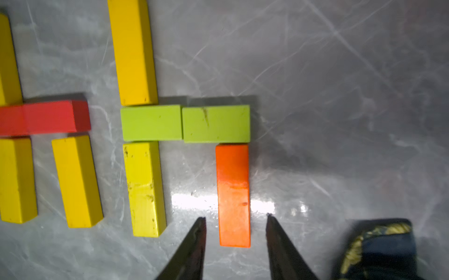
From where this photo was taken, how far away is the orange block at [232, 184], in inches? 6 in
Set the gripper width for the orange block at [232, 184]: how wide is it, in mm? 29 mm
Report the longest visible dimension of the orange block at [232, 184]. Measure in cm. 9 cm
